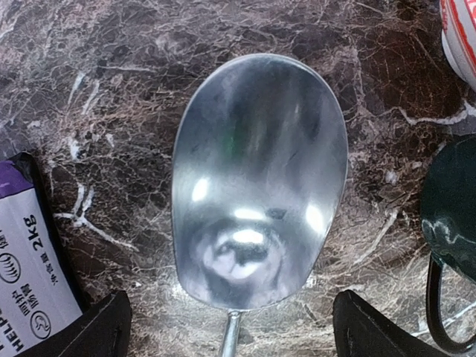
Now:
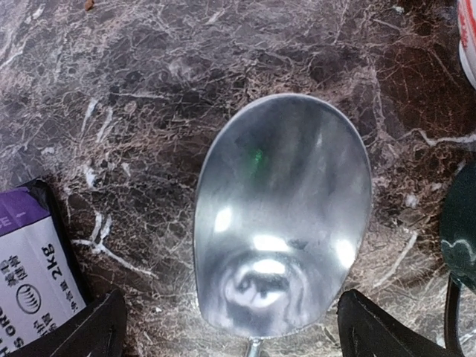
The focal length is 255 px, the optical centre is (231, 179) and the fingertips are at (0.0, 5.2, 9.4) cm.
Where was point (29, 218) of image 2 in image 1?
[12, 188]
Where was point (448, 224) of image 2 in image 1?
[428, 202]
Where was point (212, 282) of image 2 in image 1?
[191, 252]
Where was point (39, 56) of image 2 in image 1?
[29, 32]
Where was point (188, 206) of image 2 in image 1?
[169, 175]
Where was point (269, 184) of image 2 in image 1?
[247, 147]
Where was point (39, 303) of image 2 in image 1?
[18, 273]
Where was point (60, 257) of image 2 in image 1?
[42, 229]
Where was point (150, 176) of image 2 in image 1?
[133, 146]
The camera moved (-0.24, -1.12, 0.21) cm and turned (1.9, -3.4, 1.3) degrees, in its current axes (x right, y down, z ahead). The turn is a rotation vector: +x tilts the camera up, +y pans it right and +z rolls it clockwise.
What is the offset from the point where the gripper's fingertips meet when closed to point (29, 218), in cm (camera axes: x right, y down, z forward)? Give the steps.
In image 1: (12, 188)
Lens distortion: too large to triangulate
Depth by eye ≈ 12.3 cm
Right of the camera ≈ -12.6 cm
Down from the camera ≈ 2.4 cm
From the fingertips = (right, down, depth) - fingertips = (-12.6, 2.4, 12.3) - (0.0, 5.2, 9.4) = (-12.6, -2.8, 2.9) cm
Would closing now pinch that exact spot? no
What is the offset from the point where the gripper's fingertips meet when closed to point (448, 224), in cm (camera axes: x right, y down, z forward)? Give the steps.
In image 1: (428, 202)
Lens distortion: too large to triangulate
Depth by eye ≈ 11.0 cm
Right of the camera ≈ 12.7 cm
Down from the camera ≈ 2.6 cm
From the fingertips = (right, down, depth) - fingertips = (12.7, 2.6, 11.0) - (0.0, 5.2, 9.4) = (12.7, -2.6, 1.6) cm
Would closing now pinch that exact spot? no
